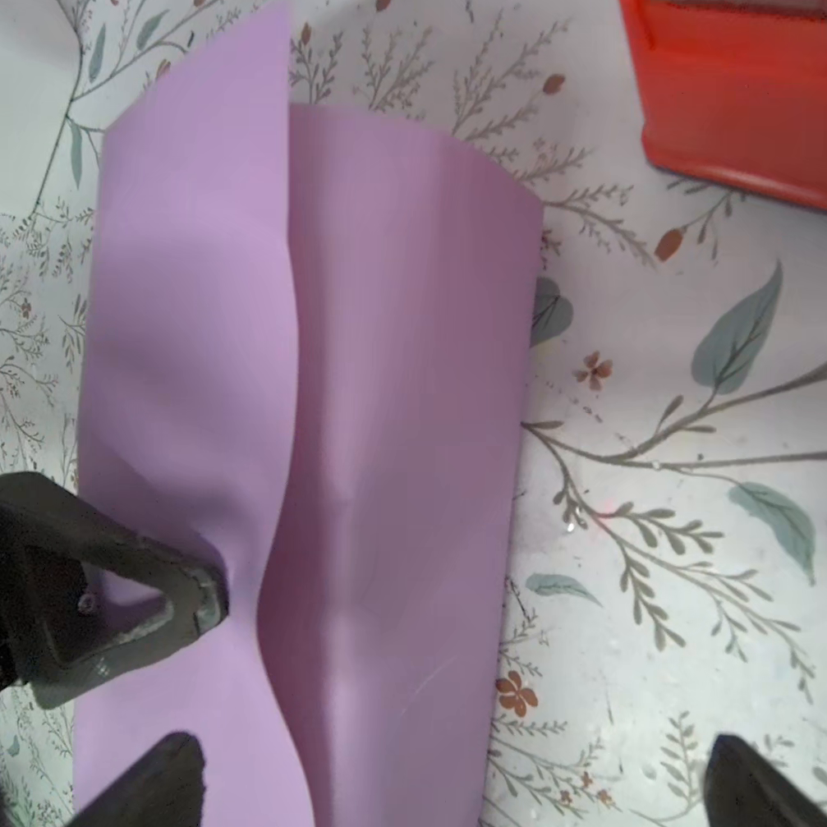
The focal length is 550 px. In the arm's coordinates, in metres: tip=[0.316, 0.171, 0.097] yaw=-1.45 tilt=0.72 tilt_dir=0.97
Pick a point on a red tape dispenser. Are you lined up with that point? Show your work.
Red tape dispenser: pixel (801, 77)
Where the gripper would land, going straight down: (613, 635)
Offset right in the image ≈ 0.048 m
Offset up in the image ≈ 0.109 m
Image right, in the arm's axes = (cos(yaw), sin(yaw)) = (cos(-1.45), sin(-1.45)) = (0.121, -0.993)
Image up, in the arm's axes = (-sin(yaw), cos(yaw)) = (0.993, 0.121)
Move = offset right * image right + offset up * image up = 0.048 * (0.121, -0.993) + 0.109 * (0.993, 0.121) = (0.114, -0.034) m
New position = tip + move = (0.316, 0.171) + (0.114, -0.034) = (0.430, 0.137) m
Length of the move = sqrt(0.114^2 + (-0.034)^2) = 0.119 m
Lined up (within 0.02 m)? 0.119 >= 0.02, so no
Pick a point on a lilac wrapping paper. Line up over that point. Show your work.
Lilac wrapping paper: pixel (314, 251)
Where the gripper would land, going straight down: (613, 635)
Offset right in the image ≈ -0.039 m
Offset up in the image ≈ 0.090 m
Image right, in the arm's axes = (cos(yaw), sin(yaw)) = (cos(-1.45), sin(-1.45)) = (0.121, -0.993)
Image up, in the arm's axes = (-sin(yaw), cos(yaw)) = (0.993, 0.121)
Move = offset right * image right + offset up * image up = -0.039 * (0.121, -0.993) + 0.090 * (0.993, 0.121) = (0.085, 0.050) m
New position = tip + move = (0.316, 0.171) + (0.085, 0.050) = (0.401, 0.221) m
Length of the move = sqrt(0.085^2 + 0.050^2) = 0.099 m
Lined up before moving (within 0.02 m)? 0.099 >= 0.02, so no
